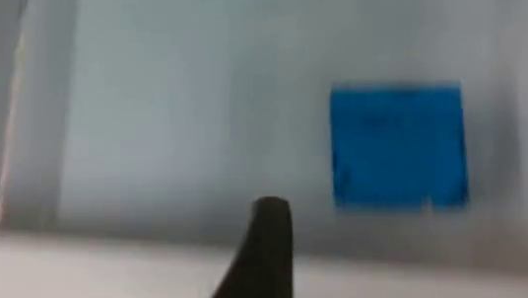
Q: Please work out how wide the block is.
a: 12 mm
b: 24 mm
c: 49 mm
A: c
